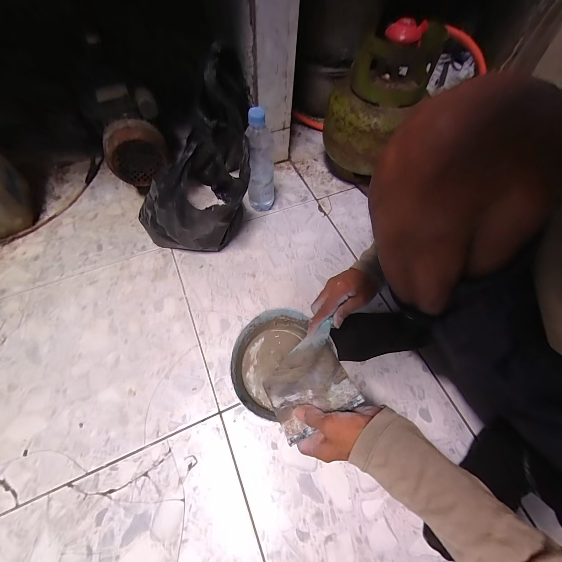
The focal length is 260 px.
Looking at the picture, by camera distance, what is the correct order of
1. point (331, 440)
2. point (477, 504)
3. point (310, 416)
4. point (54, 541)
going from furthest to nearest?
point (54, 541) → point (310, 416) → point (331, 440) → point (477, 504)

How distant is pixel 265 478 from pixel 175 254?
49.2 centimetres

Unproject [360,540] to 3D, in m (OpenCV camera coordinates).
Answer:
(0.120, 0.394, 0.400)

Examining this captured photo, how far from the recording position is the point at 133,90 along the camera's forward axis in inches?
25.95

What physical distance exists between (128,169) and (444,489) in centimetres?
77.0

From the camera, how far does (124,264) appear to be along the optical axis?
61.3 cm

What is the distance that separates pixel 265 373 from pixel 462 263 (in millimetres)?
381

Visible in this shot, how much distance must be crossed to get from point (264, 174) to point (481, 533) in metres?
0.651

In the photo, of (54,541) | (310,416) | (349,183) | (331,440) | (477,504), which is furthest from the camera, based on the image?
(349,183)

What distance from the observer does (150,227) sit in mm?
593

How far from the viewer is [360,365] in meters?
0.513

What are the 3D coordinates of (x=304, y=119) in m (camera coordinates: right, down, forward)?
(0.077, -0.517, 0.840)

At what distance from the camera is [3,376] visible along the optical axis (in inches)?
19.54

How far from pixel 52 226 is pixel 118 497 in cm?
63.4

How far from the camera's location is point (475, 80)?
0.540 feet

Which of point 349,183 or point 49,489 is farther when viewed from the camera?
point 349,183

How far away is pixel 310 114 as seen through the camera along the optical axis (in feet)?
2.733

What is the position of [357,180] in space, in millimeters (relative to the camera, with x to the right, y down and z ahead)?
(211, -277, 722)

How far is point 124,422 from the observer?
45.9 centimetres

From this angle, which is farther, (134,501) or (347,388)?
(134,501)

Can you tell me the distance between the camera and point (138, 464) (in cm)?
43.4

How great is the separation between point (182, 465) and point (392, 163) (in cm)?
52.3

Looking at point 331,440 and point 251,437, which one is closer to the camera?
point 331,440
